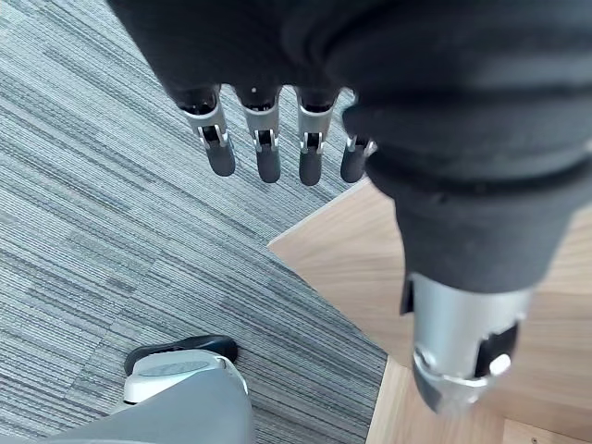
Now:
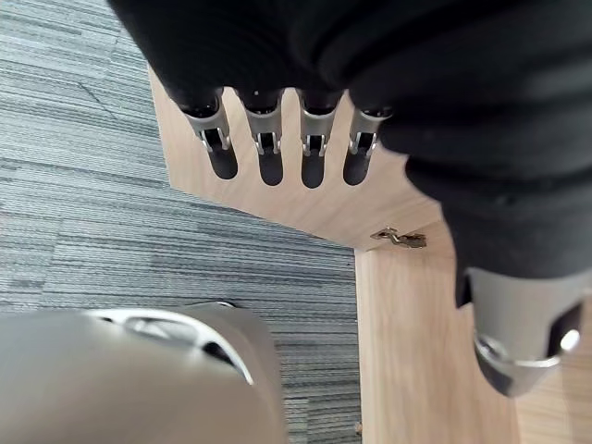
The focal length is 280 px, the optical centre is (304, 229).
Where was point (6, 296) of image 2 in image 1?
[100, 290]
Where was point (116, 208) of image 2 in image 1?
[213, 244]
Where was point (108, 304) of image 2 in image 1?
[176, 328]
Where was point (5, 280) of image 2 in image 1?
[105, 276]
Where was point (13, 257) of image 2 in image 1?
[119, 257]
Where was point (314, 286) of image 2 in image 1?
[343, 376]
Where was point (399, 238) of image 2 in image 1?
hidden
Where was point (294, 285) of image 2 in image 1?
[327, 369]
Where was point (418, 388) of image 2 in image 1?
out of view
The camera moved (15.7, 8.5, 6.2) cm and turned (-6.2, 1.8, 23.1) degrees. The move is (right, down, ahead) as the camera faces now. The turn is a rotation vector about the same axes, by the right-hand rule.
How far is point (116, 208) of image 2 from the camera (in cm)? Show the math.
Match in image 1: (213, 244)
Lens distortion: small
Corrected for the turn = (213, 244) rotated by (6.2, -1.8, -23.1) degrees = (211, 251)
Disparity in x = 211 - 116 = 95 px
Pixels from centre = 211 - 304 = -93 px
Depth = (focal length × move right - pixels from centre × move ahead) / disparity = (280 × 15.7 - (-93) × 6.2) / 95 = (4396 - (-576.6)) / 95 = 4972.6 / 95 = 52.3 cm
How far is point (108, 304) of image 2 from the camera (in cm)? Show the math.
Match in image 1: (176, 328)
Lens distortion: small
Corrected for the turn = (176, 328) rotated by (6.2, -1.8, -23.1) degrees = (213, 339)
Disparity in x = 213 - 108 = 105 px
Pixels from centre = 213 - 304 = -91 px
Depth = (focal length × move right - pixels from centre × move ahead) / disparity = (280 × 15.7 - (-91) × 6.2) / 105 = (4396 - (-564.2)) / 105 = 4960.2 / 105 = 47.2 cm
